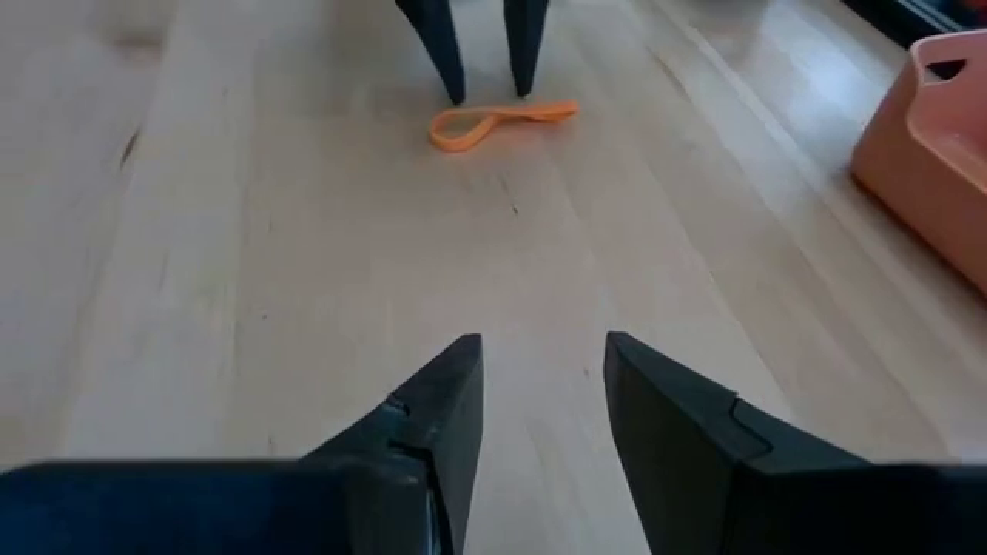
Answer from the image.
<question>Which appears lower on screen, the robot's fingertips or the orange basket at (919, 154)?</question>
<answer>The robot's fingertips</answer>
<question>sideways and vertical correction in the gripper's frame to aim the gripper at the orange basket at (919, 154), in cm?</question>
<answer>right by 17.5, then up by 2.9</answer>
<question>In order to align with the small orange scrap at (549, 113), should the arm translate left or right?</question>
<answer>right</answer>
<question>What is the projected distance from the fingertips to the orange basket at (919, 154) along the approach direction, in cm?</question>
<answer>12.8</answer>
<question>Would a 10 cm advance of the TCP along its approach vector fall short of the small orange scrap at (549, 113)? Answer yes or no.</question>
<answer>Yes</answer>
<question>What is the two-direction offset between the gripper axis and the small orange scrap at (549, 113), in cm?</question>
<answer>right by 1.8, then up by 4.4</answer>
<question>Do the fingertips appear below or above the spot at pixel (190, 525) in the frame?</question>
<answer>Above</answer>
